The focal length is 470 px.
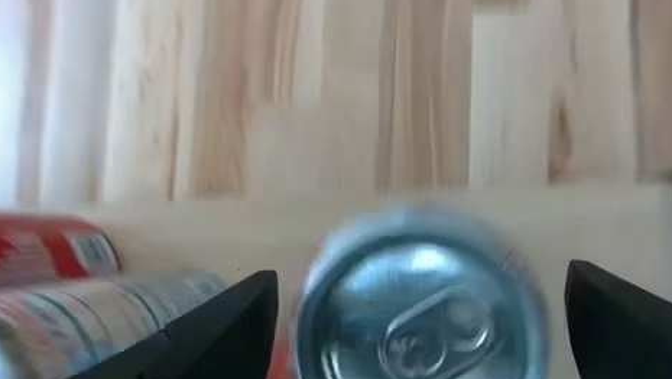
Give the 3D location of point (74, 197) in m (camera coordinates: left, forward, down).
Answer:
(0.164, 0.300, 0.005)

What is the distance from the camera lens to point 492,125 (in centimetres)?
26.6

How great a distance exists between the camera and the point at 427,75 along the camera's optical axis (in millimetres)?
275

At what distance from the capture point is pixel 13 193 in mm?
307

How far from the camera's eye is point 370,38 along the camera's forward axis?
0.926 feet

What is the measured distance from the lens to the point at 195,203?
241 millimetres

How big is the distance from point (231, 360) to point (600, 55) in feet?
0.885

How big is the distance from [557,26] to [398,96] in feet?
0.325

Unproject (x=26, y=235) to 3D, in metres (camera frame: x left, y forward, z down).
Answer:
(0.121, 0.187, 0.018)

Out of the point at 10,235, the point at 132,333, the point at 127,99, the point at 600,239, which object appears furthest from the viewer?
the point at 127,99

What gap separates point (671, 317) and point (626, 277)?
0.155 meters

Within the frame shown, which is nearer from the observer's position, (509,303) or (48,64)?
(509,303)

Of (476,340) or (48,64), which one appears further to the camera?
(48,64)

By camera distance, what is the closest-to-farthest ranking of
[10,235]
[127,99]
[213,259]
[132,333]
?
[132,333] → [10,235] → [213,259] → [127,99]

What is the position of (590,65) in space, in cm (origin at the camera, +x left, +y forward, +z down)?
(-14.5, 26.1, -7.0)

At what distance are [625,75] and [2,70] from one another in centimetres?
38.5

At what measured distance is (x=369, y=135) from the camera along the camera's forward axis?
27.6 cm

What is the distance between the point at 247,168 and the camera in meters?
0.286

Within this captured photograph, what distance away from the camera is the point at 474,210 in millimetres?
220

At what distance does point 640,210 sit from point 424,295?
0.162 meters

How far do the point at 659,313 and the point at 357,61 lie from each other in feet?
0.761

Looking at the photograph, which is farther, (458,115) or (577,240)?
(458,115)

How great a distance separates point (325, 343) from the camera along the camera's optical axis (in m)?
0.106
